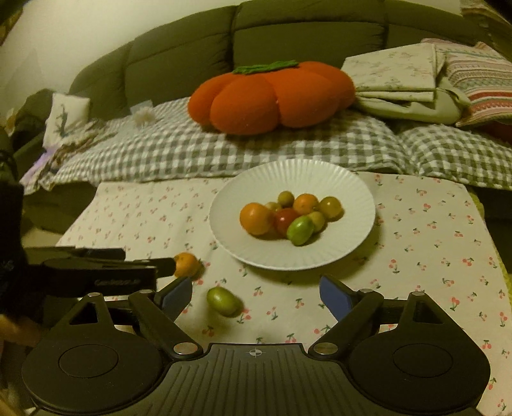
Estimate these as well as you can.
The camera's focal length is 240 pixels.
foreground pick, the green fruit at <223, 301> vs the white plate at <352, 191>: the green fruit
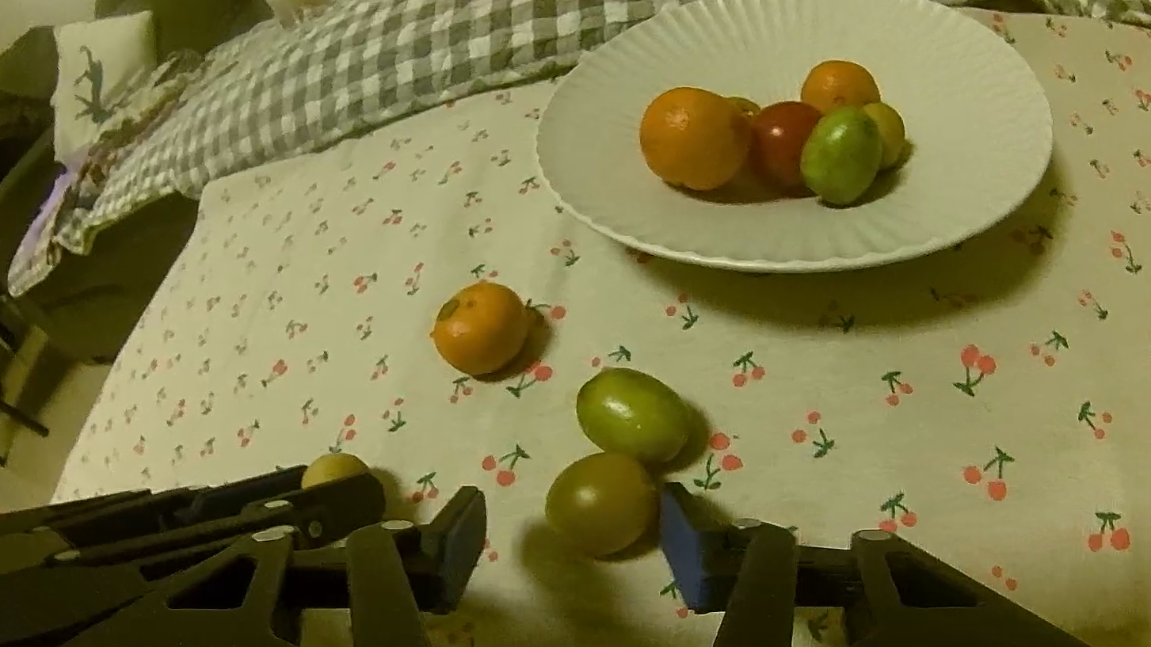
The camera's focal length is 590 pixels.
foreground pick, the orange at <482, 328> vs the brownish-green tomato at <602, 501>: the brownish-green tomato
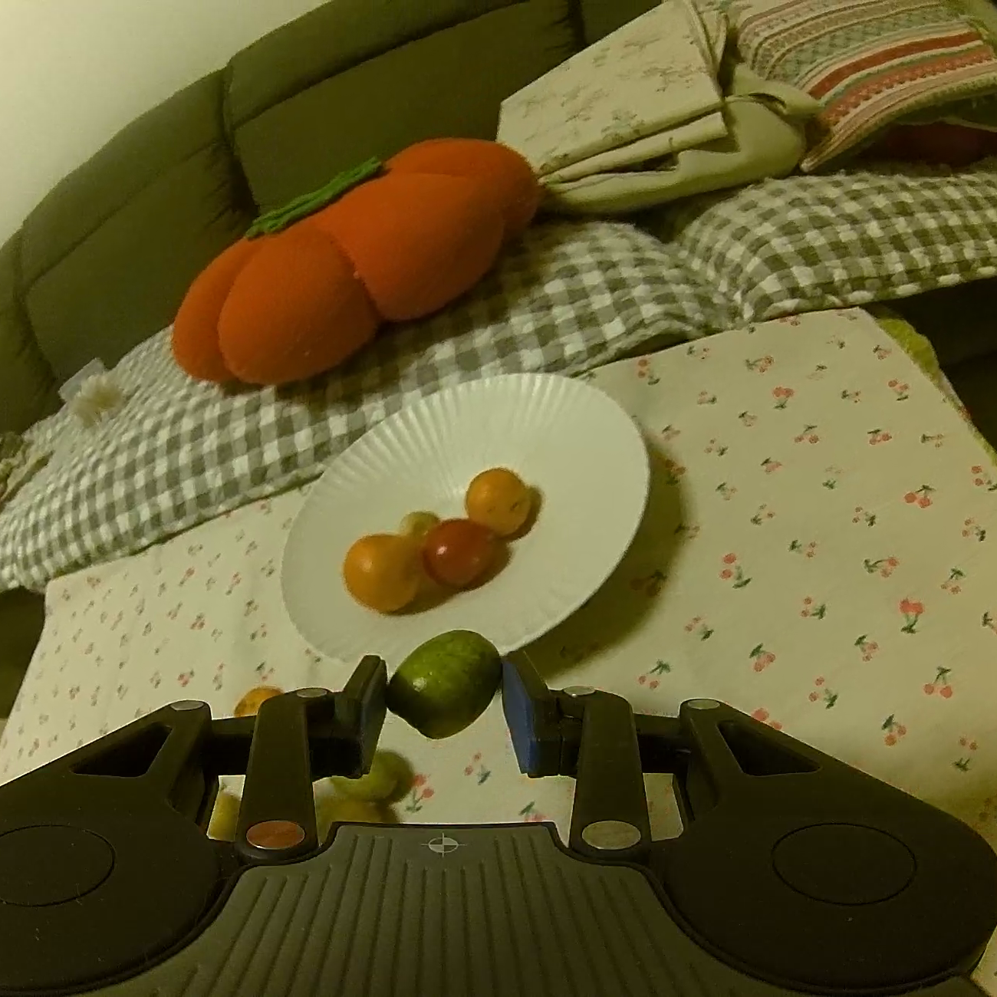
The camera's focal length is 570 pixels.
foreground pick, the red fruit at <460, 551> vs the green fruit at <445, 681>: the green fruit
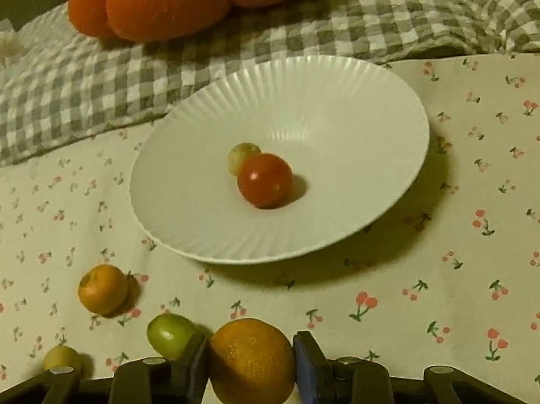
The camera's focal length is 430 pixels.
foreground pick, the green fruit at <170, 335> vs the red tomato at <264, 181>: the green fruit
